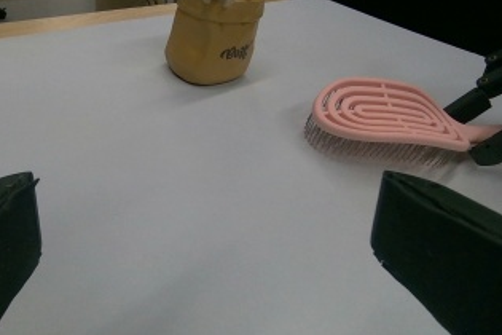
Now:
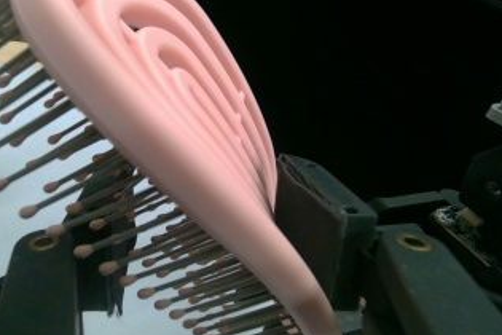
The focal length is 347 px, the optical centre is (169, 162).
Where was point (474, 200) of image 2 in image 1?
out of view
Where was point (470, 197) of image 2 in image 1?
out of view
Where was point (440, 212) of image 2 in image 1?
out of view
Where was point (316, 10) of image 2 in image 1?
out of view
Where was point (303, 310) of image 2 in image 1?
on the gripper
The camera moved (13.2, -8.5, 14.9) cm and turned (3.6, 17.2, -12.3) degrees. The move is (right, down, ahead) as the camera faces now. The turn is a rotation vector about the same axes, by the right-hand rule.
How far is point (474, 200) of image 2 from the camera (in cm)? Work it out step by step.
Same point in image 1: out of view, so can't triangulate
Estimated depth: about 15.2 cm
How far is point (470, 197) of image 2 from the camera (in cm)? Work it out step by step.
Same point in image 1: out of view, so can't triangulate
Estimated depth: about 15.3 cm
